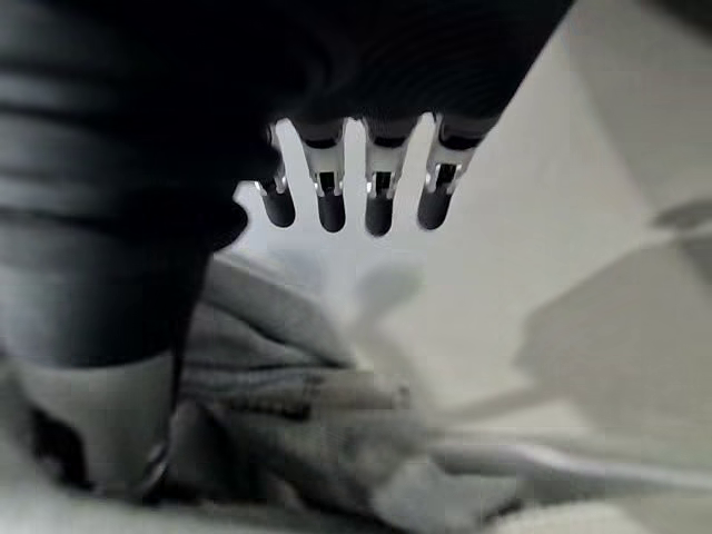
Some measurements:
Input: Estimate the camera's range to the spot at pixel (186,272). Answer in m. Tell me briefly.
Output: 0.097 m, roughly.
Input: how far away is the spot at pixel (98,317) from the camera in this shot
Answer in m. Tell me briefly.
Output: Its depth is about 0.092 m.
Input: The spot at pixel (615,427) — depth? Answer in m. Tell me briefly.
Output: Somewhere near 0.237 m.
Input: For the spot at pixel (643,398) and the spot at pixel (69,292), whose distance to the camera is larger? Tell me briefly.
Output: The spot at pixel (643,398), it's more distant.
